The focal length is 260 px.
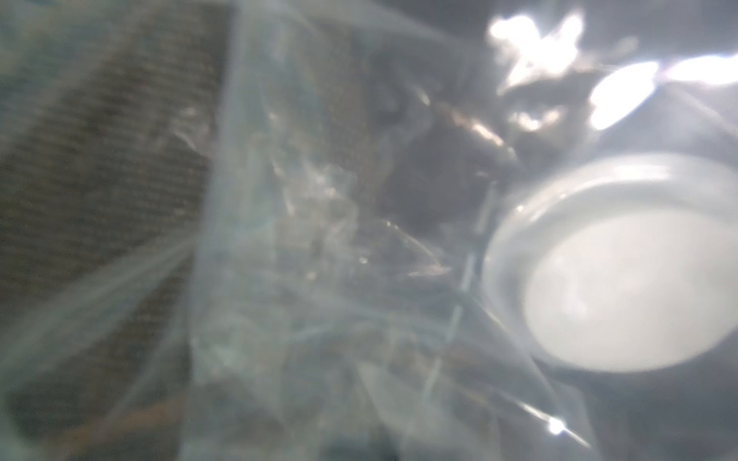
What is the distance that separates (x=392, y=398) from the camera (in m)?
0.124
